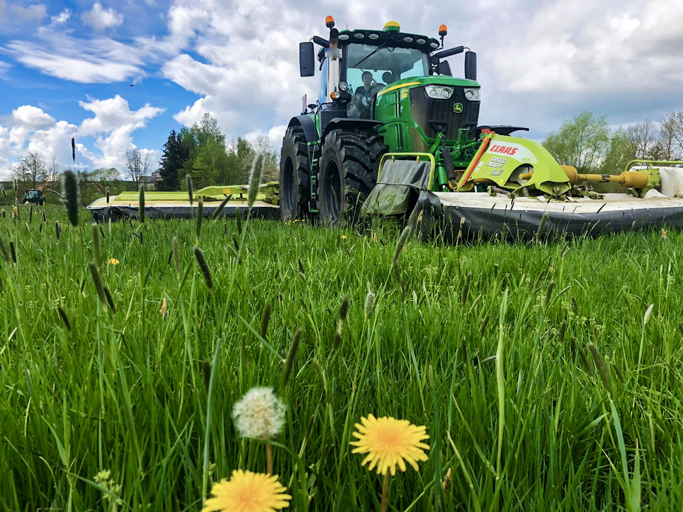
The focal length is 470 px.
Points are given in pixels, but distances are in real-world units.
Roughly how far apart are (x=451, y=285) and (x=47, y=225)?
416cm

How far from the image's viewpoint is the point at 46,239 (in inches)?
99.3

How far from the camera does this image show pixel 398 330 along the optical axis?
4.61 ft

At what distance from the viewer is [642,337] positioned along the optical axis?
115cm

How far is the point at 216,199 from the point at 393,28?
4.46m

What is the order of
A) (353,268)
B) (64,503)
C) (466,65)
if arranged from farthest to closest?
1. (466,65)
2. (353,268)
3. (64,503)

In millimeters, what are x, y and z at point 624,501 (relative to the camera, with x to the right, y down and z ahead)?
(518, 450, 867)

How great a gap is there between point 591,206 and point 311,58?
13.9ft

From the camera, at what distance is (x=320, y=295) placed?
1.85m

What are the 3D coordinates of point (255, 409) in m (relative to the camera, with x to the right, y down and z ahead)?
(-0.08, 0.15, 0.45)

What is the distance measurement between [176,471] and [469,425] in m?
0.53

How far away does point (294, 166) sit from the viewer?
786 centimetres

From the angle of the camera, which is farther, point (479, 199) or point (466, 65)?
point (466, 65)

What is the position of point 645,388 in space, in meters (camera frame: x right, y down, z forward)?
(0.74, 0.32, 1.16)

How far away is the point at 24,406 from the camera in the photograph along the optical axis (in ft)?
3.19

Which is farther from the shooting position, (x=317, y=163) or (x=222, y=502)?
(x=317, y=163)

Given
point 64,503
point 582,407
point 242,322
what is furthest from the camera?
point 242,322

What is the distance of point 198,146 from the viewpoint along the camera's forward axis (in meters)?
53.3

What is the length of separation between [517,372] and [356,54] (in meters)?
6.90

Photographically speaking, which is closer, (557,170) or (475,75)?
(557,170)

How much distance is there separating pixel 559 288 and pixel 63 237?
135 inches

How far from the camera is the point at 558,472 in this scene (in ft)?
2.66

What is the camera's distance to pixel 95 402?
833 mm
